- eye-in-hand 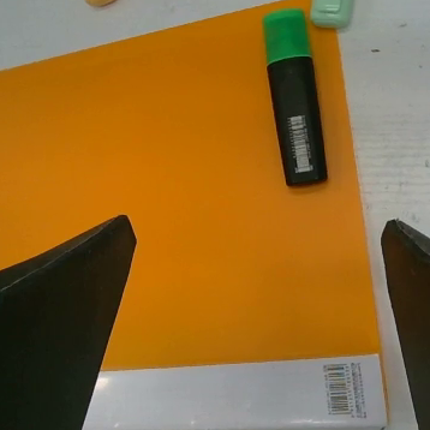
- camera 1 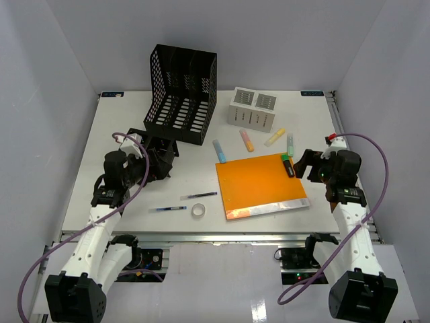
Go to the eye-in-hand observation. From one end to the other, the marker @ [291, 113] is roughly 4.2 in.
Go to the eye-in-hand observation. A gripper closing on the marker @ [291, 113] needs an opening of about 1.1 in.
